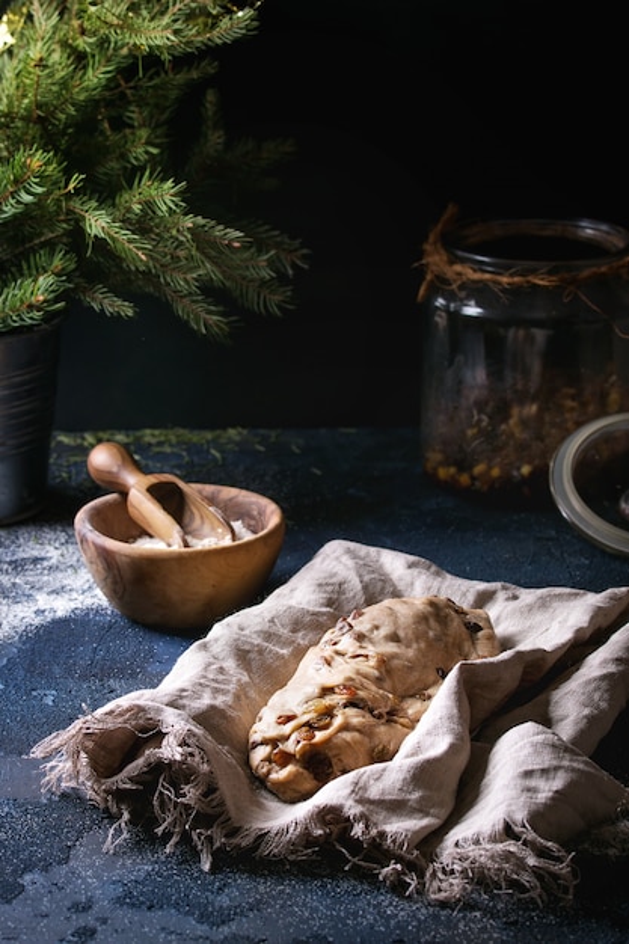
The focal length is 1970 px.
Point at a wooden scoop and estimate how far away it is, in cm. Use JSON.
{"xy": [157, 499], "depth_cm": 147.5}
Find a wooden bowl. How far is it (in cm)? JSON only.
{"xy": [180, 567], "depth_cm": 137.5}
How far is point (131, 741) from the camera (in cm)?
121.8
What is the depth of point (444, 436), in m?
1.660
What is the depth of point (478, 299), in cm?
161.1
